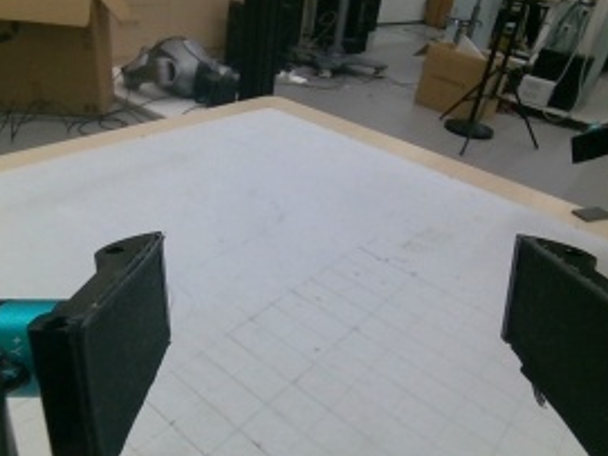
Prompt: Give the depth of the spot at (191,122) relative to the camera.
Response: Roughly 60.3 centimeters.

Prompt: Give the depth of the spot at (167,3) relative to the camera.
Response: Roughly 271.8 centimeters.

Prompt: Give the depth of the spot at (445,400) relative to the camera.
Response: Roughly 25.3 centimeters.

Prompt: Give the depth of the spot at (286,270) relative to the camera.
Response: Roughly 33.2 centimeters.

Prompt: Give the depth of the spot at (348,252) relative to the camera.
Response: Roughly 36.4 centimeters.

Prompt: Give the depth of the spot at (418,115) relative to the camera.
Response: Roughly 286.9 centimeters.

